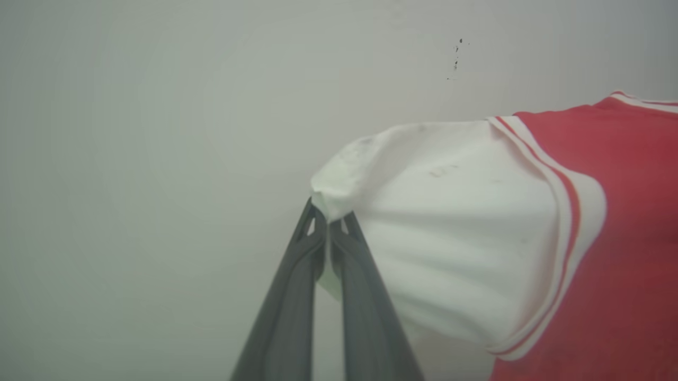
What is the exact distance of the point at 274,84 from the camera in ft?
1.14

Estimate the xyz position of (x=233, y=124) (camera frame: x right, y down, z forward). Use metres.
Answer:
(-0.142, -0.079, 0.361)

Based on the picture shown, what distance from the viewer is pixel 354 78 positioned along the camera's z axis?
365mm

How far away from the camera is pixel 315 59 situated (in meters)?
0.35

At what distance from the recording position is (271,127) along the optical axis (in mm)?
367

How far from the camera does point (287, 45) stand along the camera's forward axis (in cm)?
34.5

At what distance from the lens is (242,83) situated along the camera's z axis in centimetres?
35.0

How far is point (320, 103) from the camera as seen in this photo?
366 millimetres

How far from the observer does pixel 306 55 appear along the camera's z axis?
34.6 cm

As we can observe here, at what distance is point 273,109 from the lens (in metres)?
0.36
